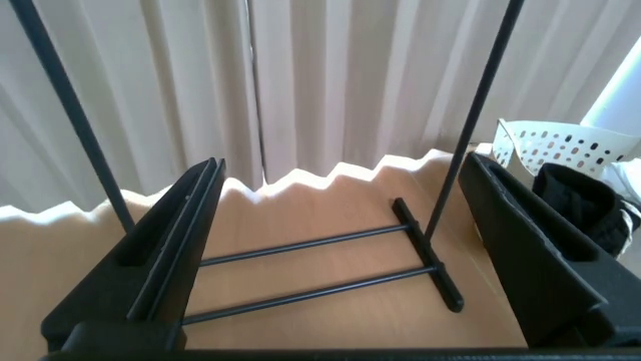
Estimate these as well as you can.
estimated depth of the spot at (455, 255) (centimeters): 101
estimated depth of the spot at (209, 74) (centimeters): 92
estimated depth of the spot at (525, 158) (centimeters): 108
estimated depth of the spot at (443, 286) (centimeters): 90
